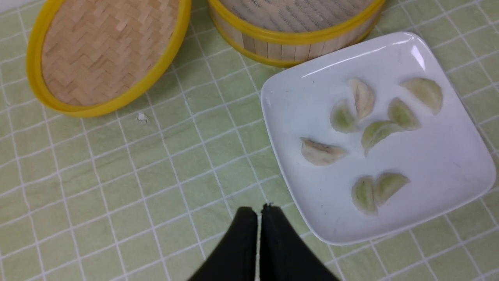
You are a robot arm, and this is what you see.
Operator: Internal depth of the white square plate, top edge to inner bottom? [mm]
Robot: Approx. 16 millimeters.
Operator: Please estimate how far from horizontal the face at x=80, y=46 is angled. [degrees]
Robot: Approx. 6 degrees.
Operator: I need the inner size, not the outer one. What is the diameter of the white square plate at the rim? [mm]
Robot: Approx. 261 millimeters.
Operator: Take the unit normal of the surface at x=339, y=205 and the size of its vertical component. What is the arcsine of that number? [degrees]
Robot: Approx. 88 degrees.
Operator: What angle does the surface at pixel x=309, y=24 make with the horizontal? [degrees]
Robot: Approx. 2 degrees.
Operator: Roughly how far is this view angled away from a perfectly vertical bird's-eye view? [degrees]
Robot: Approx. 18 degrees.
